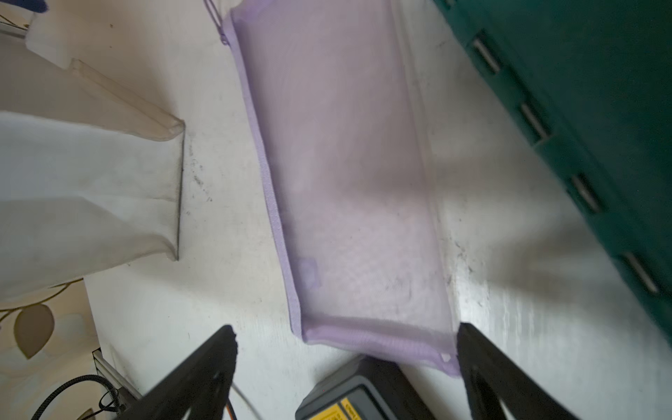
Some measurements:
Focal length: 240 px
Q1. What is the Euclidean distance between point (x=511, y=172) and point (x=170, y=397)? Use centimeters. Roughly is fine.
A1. 14cm.

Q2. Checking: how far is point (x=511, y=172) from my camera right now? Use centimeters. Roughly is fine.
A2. 10cm.

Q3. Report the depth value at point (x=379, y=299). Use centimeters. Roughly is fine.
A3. 14cm.

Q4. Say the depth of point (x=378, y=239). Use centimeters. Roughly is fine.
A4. 14cm.

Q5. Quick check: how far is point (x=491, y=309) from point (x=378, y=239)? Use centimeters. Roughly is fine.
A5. 6cm.

